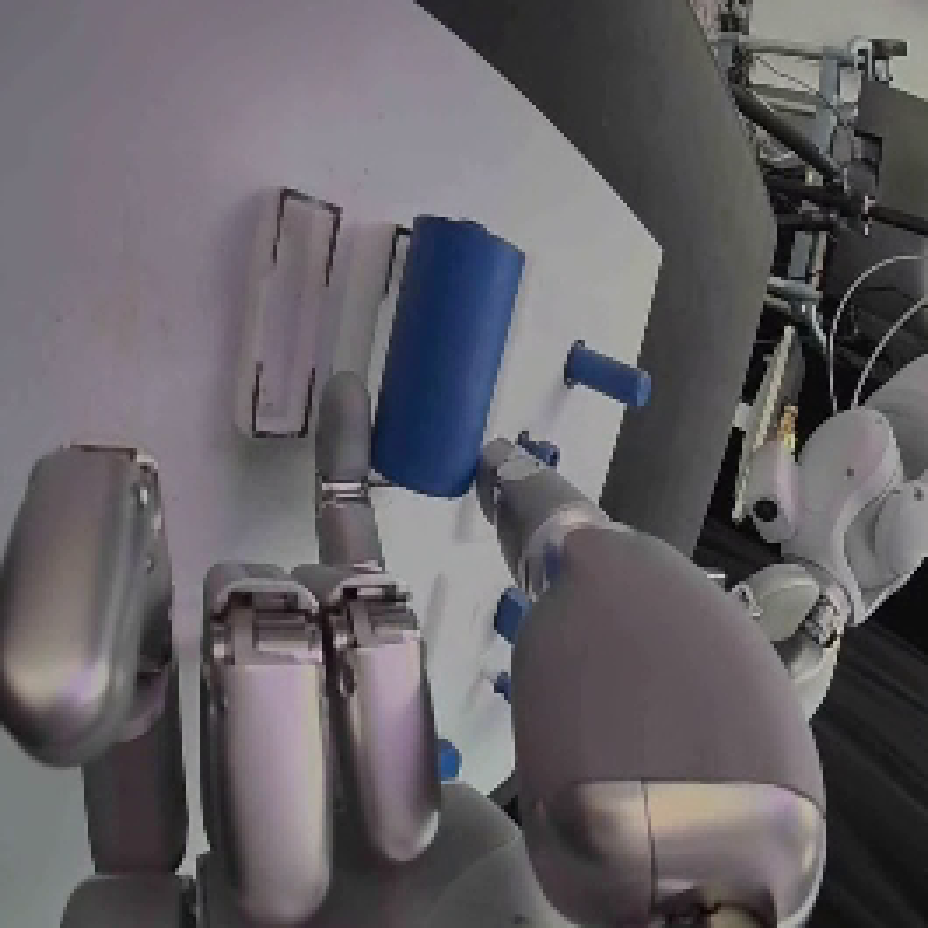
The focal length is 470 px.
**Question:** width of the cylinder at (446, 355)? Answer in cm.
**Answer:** around 2.9 cm

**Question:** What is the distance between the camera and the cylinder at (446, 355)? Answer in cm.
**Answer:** around 11.6 cm

